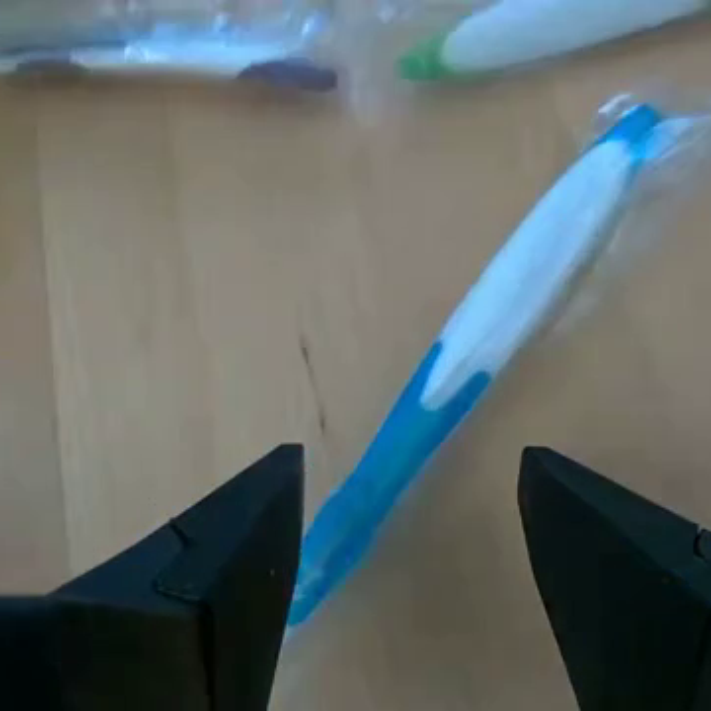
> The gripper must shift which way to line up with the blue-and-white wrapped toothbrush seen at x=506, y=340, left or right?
right
